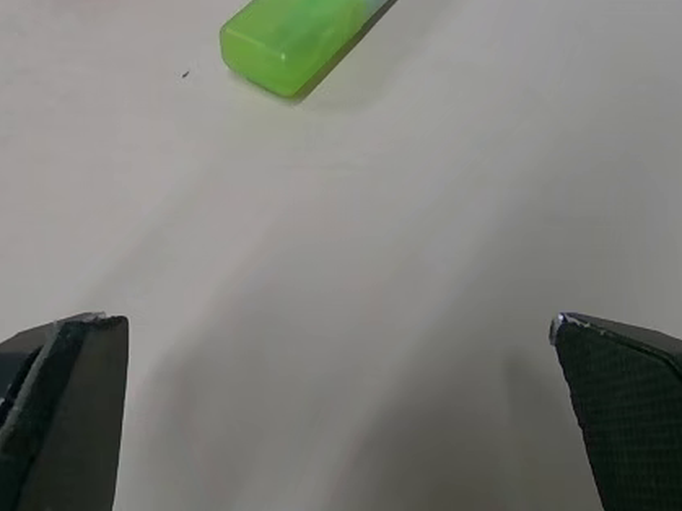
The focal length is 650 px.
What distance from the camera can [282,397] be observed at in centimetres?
13.6

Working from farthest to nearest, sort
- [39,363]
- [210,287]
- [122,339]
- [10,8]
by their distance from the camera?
1. [10,8]
2. [210,287]
3. [122,339]
4. [39,363]

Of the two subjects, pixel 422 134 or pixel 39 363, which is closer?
pixel 39 363

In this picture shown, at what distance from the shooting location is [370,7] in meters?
0.183

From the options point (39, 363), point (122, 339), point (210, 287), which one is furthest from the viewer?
point (210, 287)

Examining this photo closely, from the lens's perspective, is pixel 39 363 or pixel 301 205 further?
pixel 301 205

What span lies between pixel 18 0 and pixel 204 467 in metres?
0.165

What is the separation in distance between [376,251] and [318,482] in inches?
2.21

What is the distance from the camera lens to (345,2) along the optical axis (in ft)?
0.581

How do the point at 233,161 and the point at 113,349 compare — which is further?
the point at 233,161

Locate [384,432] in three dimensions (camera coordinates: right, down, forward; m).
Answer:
(0.009, 0.036, 0.133)

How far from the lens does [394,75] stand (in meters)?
0.185

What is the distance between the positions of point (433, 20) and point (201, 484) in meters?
0.147

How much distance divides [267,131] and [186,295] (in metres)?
0.053

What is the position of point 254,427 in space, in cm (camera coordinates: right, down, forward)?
(-1.8, 3.6, 13.2)

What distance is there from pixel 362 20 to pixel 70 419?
0.147 meters

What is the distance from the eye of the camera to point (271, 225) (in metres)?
0.159

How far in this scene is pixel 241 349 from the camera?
141mm

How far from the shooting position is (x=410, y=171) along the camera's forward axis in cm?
16.9

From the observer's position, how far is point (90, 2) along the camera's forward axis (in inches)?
7.81

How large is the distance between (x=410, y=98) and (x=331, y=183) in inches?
1.43

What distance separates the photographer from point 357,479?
12.8 cm

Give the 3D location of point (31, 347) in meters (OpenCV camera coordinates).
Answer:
(-0.036, 0.011, 0.071)
